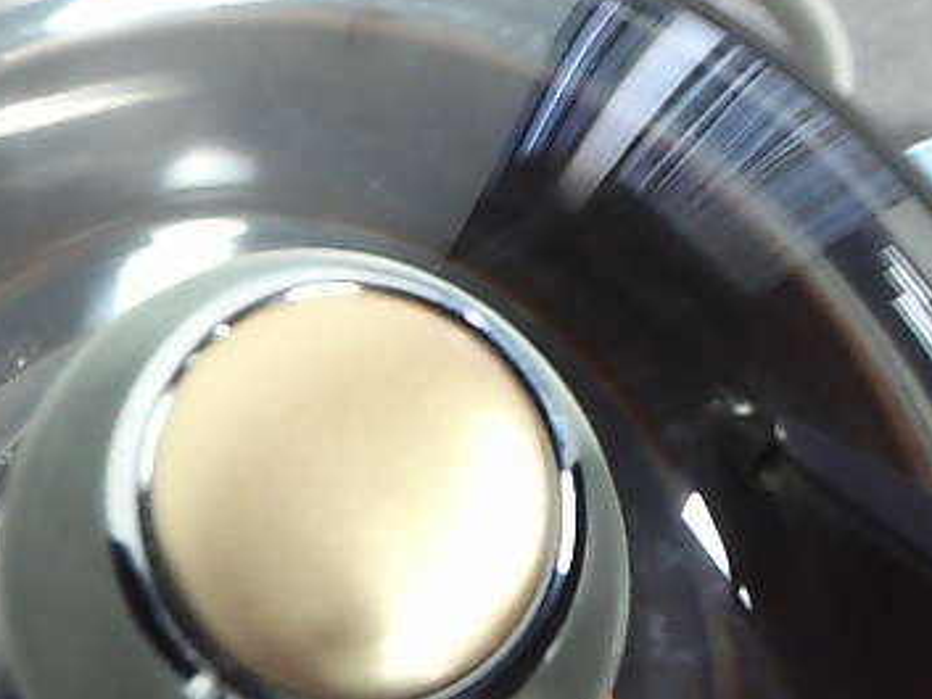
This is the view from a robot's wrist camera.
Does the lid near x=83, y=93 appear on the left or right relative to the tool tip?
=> It's left for the lid near x=83, y=93.
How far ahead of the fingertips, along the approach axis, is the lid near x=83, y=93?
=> Close to 8.8 cm.
